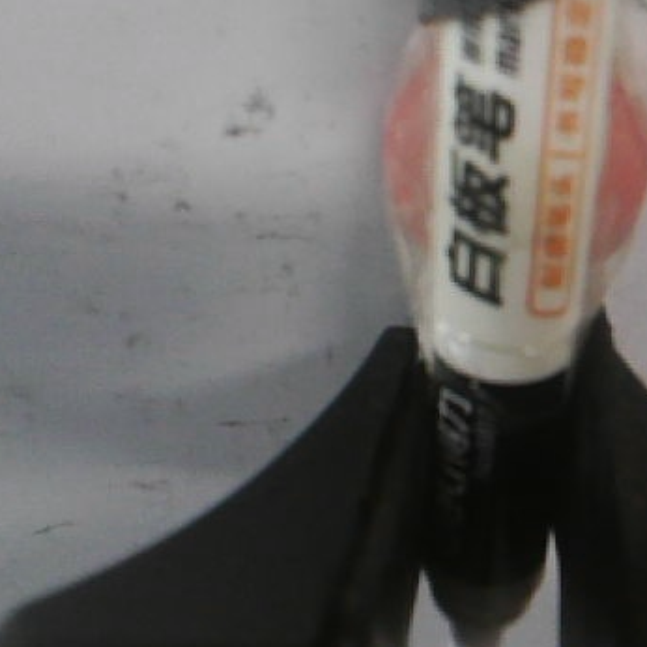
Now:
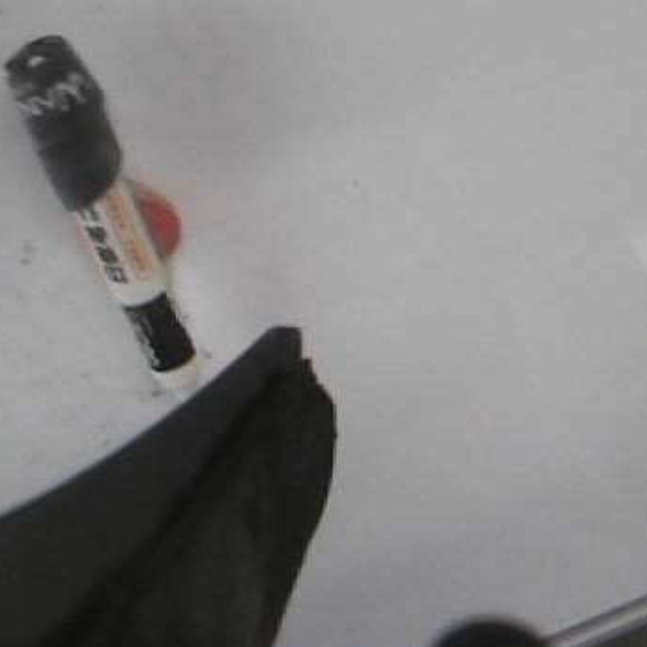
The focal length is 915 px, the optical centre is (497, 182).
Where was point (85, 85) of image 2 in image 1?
out of view
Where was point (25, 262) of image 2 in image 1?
[232, 135]
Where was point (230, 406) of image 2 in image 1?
on the gripper
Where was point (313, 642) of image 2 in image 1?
out of view
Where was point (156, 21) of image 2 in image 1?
out of view
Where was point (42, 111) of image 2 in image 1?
out of view
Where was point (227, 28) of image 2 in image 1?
out of view
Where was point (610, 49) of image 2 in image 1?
out of view
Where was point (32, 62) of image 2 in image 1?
out of view
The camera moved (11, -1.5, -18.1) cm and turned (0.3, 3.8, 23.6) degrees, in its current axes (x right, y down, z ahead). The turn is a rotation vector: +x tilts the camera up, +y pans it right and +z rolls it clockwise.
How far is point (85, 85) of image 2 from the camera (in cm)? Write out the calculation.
In image 1: out of view, so can't triangulate
Depth ≈ 24.4 cm
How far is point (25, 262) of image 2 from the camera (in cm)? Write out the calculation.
In image 1: (232, 135)
Lens distortion: small
With the camera's turn undone = (232, 135) rotated by (-0.3, -3.8, -23.6) degrees = (171, 264)
Disparity in x = 171 − 25 = 146 px
Pixels from centre = 171 − 497 = -326 px
Depth = (focal length × move right − pixels from centre × move ahead) ÷ disparity = (915 × 11 − (-326) × (-18.1)) ÷ 146 = (10065 − 5900.6) ÷ 146 = 4164.4 ÷ 146 = 28.5 cm
